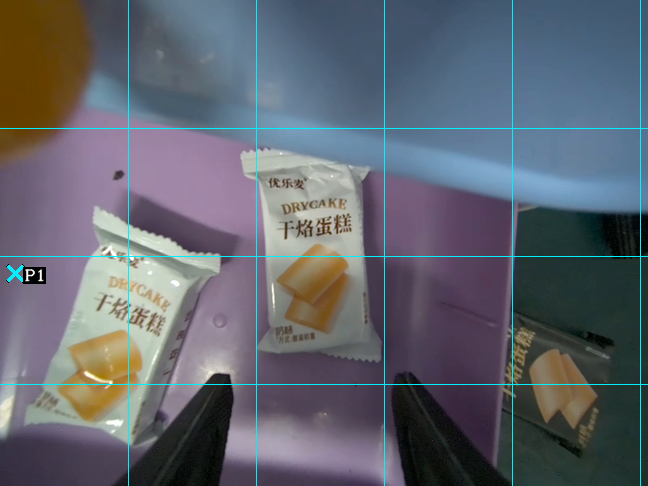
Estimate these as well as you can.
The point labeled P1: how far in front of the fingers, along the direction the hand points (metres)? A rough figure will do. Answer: 0.04 meters
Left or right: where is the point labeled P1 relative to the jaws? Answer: Left
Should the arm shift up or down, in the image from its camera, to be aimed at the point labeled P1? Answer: Up
